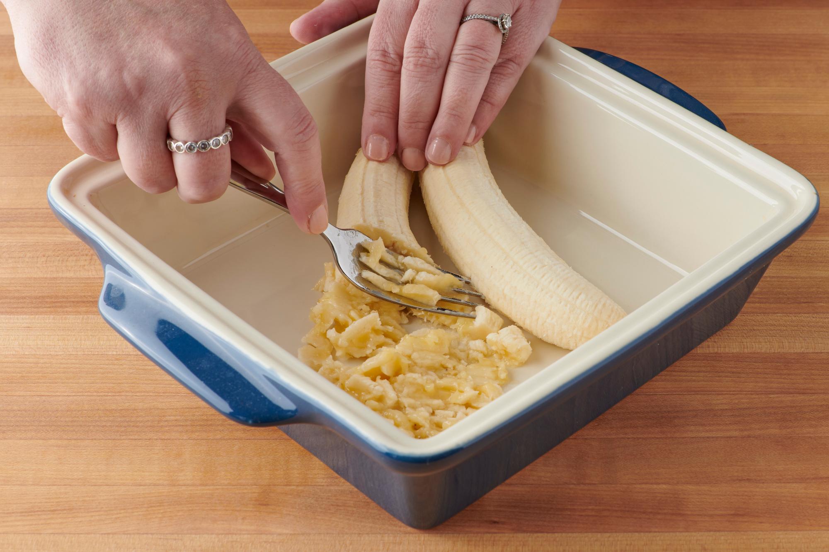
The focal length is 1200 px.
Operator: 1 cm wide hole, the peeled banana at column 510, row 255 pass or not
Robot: No
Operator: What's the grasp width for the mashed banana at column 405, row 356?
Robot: A gripper closing on the mashed banana at column 405, row 356 needs an opening of about 7.4 cm.
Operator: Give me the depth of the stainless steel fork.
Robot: The z-distance from the camera to the stainless steel fork is 45.6 cm.
